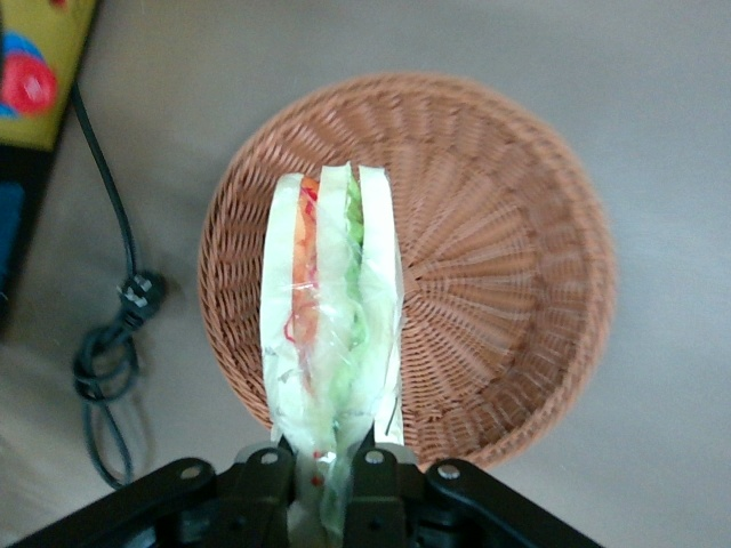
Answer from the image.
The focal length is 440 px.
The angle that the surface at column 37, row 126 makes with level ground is 83°.
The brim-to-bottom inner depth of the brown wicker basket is 4.3 centimeters.
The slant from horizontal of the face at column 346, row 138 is 53°.
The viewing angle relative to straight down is 13°.
